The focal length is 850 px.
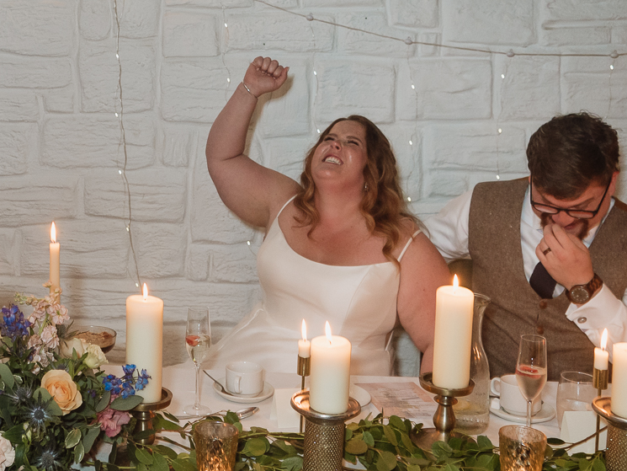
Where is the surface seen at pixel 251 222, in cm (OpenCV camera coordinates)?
(-21, -5, 277)

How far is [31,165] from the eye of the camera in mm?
2801

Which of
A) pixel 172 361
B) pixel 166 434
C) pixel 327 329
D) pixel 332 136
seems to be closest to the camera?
pixel 327 329

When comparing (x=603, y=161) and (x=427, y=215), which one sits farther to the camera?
(x=427, y=215)

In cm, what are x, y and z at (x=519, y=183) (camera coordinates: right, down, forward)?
(58, -16, 261)

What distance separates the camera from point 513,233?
8.38 ft

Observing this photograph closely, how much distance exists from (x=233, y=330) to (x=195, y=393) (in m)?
0.71

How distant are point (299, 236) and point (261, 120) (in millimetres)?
496

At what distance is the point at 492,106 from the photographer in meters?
2.93

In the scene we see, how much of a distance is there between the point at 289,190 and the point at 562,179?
31.4 inches

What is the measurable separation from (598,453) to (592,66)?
1703mm

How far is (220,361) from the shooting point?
246cm

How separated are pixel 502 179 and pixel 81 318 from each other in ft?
4.84

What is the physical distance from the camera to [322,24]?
2821 mm

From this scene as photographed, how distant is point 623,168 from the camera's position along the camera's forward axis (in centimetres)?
300

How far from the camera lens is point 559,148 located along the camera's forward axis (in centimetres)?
231

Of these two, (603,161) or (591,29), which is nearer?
(603,161)

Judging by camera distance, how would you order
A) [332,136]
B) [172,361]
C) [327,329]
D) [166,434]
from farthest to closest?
[332,136]
[172,361]
[166,434]
[327,329]

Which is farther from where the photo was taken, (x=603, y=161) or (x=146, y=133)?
(x=146, y=133)

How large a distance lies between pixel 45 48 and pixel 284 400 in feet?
5.14

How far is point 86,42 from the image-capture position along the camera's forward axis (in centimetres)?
275

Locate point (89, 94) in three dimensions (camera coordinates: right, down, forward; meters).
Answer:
(-0.75, -0.47, 2.78)

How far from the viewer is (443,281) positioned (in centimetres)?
248
